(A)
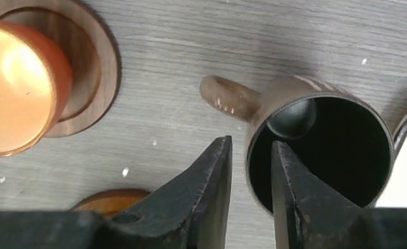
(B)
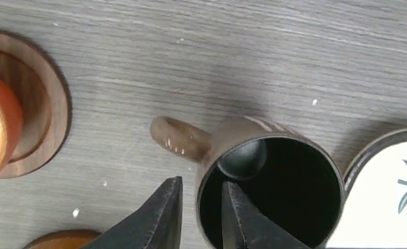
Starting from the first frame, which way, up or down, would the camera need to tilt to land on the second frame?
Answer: up
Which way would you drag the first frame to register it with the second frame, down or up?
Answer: down
